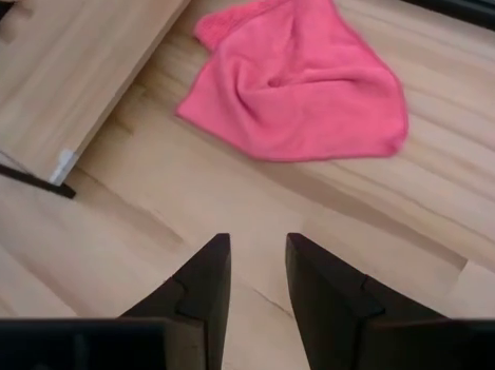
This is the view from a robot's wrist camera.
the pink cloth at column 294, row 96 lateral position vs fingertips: Right: 6.1cm
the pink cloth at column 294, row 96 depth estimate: 38.8cm
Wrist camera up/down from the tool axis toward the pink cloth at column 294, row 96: Up
